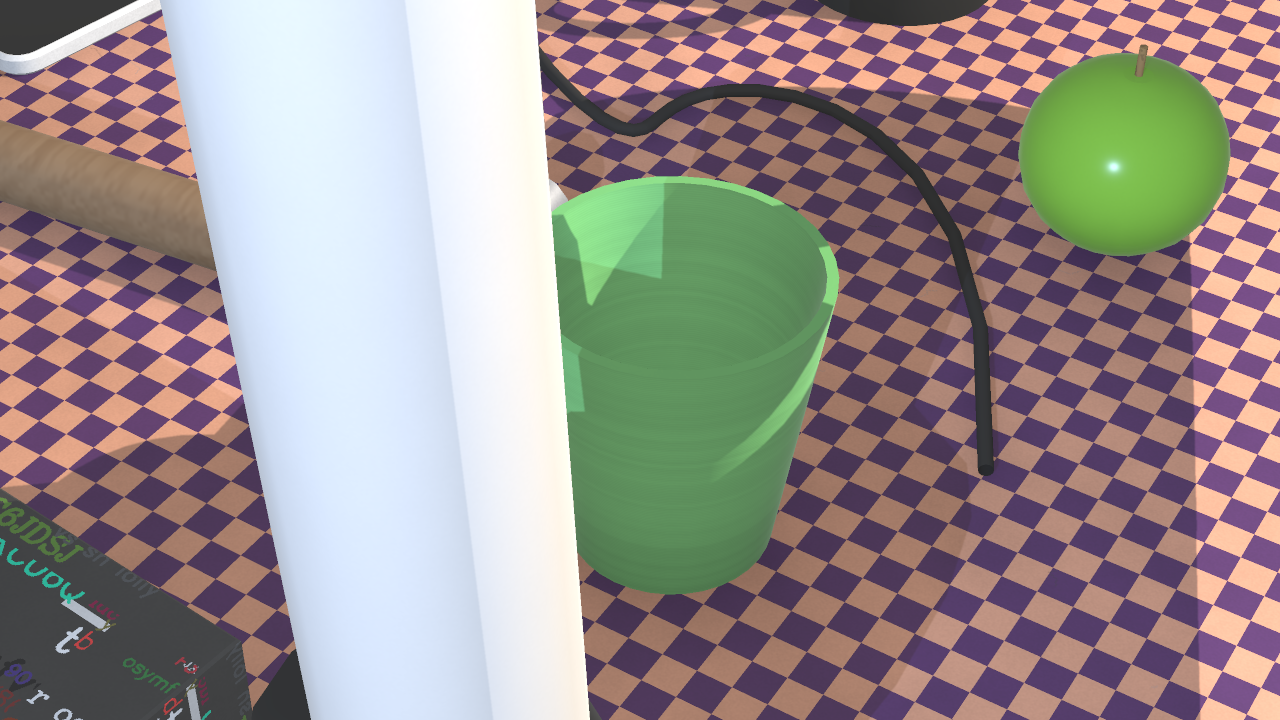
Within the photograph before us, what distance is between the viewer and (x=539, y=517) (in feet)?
1.127

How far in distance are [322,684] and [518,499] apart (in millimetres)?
56

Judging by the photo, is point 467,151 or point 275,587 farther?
point 275,587

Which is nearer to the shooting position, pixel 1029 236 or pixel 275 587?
pixel 275 587

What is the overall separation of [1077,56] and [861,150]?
0.331 ft

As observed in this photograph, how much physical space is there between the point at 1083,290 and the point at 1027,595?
0.135 m

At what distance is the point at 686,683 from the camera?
22.41 inches

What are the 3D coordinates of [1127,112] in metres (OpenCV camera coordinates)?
(0.147, -0.075, 0.667)

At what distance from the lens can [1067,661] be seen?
57.7cm

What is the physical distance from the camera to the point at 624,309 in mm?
603

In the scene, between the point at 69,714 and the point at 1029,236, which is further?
the point at 1029,236

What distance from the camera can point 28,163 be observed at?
0.697m

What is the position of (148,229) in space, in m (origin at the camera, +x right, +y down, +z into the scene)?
(-0.152, -0.040, 0.684)

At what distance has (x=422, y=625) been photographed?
1.132 feet

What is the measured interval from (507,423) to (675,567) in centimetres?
26.3

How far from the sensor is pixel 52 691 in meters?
0.490

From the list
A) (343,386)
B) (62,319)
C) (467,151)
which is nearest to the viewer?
(467,151)

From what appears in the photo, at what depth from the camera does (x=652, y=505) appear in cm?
56.4

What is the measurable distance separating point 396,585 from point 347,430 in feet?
0.107

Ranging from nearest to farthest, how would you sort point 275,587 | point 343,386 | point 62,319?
point 343,386 → point 275,587 → point 62,319

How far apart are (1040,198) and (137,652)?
1.066 ft

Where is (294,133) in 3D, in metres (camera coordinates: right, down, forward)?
(-0.044, -0.029, 0.282)

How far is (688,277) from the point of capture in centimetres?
60.0
